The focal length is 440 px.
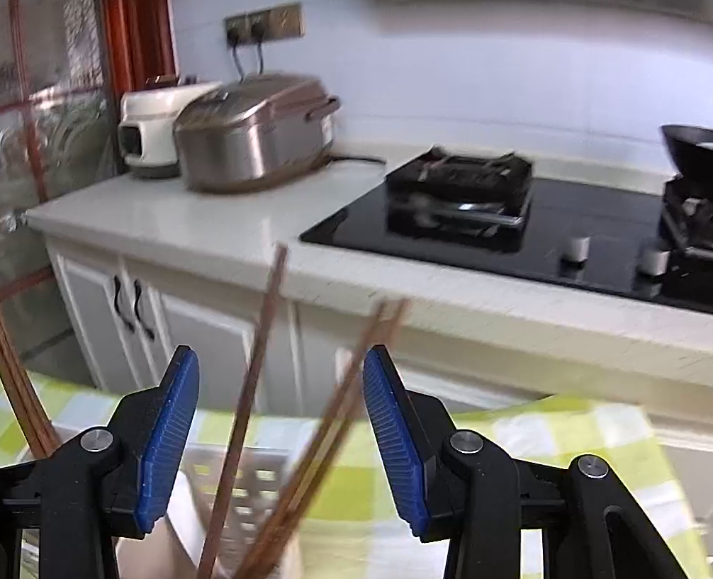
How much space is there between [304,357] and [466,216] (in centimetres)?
30.0

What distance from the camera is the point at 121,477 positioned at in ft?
0.218

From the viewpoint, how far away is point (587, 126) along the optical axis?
780 mm

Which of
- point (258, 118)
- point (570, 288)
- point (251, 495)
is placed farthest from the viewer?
point (258, 118)

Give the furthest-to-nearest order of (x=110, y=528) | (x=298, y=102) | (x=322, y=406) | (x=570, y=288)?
(x=298, y=102) > (x=322, y=406) > (x=570, y=288) > (x=110, y=528)

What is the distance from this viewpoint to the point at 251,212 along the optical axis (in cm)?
69.7

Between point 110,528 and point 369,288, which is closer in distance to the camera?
point 110,528

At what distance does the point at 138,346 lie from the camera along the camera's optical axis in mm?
826

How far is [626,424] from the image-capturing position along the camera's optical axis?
372 mm

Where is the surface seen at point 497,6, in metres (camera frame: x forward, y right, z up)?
(0.742, 0.321, 0.570)

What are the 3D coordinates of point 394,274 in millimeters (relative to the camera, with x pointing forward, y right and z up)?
(479, 42, 16)

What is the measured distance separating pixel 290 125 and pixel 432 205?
0.338 metres

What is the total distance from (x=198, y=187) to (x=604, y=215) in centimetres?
74.5

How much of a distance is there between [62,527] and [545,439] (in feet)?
1.347

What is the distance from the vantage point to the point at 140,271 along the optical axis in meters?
0.697

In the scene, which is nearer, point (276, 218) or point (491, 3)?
point (276, 218)

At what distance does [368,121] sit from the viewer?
3.271 ft

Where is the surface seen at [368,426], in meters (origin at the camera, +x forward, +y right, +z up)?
(0.406, 0.015, -0.130)

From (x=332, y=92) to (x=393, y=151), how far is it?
0.723ft

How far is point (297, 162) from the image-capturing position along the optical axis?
0.834 m

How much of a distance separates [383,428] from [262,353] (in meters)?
0.544

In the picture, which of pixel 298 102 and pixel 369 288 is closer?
pixel 369 288

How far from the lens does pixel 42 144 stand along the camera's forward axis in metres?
0.956
